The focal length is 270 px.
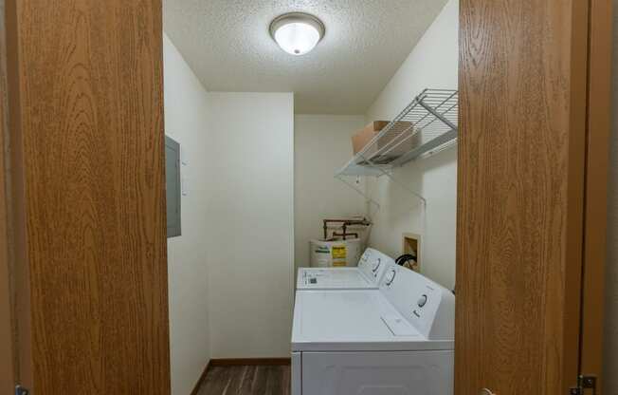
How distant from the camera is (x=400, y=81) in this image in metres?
2.04

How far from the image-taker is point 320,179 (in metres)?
3.17

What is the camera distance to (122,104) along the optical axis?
2.10 ft

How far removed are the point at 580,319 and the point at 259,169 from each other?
2307mm

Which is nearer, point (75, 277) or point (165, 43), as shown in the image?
point (75, 277)

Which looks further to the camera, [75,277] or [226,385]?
[226,385]

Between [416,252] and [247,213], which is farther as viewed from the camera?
[247,213]

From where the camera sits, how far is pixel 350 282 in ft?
6.53

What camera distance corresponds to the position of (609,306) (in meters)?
0.47

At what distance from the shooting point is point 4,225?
0.50 m

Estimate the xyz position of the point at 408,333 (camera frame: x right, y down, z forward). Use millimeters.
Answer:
(437, 595, 1202)

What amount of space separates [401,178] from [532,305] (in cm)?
160

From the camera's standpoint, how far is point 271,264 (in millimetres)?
2551

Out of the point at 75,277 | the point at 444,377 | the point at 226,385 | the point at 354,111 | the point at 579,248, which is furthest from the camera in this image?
the point at 354,111

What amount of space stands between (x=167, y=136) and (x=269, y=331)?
1.90 m

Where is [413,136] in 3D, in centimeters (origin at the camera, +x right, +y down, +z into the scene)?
(65, -38, 171)

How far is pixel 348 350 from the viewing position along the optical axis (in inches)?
44.6

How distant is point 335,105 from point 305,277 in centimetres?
177

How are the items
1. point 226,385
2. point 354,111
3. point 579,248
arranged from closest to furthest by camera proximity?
point 579,248 → point 226,385 → point 354,111

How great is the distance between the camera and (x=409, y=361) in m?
1.13

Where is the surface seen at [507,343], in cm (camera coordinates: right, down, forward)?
(43, 31, 59)

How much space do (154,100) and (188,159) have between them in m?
1.45

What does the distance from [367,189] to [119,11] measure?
269 centimetres
